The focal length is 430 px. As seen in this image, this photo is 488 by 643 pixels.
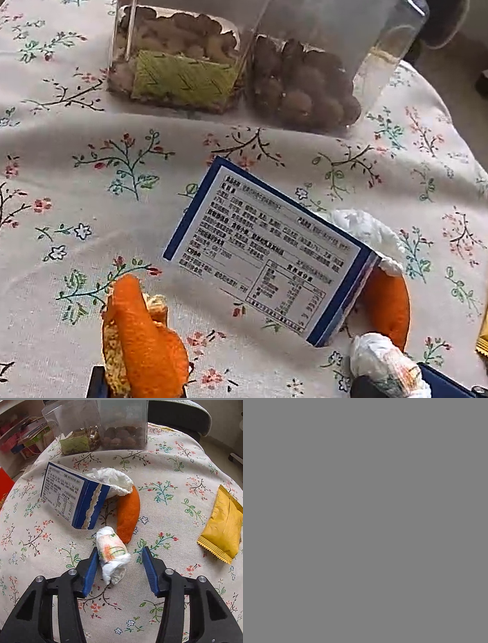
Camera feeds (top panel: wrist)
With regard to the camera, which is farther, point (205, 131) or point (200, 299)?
point (205, 131)

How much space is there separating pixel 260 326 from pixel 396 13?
0.206 m

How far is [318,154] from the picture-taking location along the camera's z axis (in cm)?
28.8

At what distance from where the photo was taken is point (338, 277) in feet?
0.673

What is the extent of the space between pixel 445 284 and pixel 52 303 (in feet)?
0.849

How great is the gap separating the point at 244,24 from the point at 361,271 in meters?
0.154

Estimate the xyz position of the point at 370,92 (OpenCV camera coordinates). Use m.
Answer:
(0.098, -0.082, 0.311)

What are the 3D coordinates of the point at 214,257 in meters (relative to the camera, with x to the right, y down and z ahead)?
(-0.014, 0.028, 0.203)

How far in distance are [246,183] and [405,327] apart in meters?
0.123

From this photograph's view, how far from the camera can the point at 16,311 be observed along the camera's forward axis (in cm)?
17.5

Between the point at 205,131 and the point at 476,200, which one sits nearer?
the point at 205,131

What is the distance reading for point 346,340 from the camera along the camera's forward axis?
229mm

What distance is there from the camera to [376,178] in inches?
12.08

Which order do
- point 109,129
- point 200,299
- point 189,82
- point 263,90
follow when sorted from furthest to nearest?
point 263,90 → point 189,82 → point 109,129 → point 200,299

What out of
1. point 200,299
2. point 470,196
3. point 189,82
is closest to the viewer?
point 200,299

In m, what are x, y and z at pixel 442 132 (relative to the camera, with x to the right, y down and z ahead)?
(0.200, -0.072, 0.392)

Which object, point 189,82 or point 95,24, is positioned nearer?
point 189,82

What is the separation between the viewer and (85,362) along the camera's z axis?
6.82 inches

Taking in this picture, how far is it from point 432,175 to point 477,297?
0.100 m

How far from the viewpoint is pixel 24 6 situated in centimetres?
31.8

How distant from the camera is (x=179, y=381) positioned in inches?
3.60

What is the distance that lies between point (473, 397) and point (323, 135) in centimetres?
20.1

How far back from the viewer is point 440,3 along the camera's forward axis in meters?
0.532
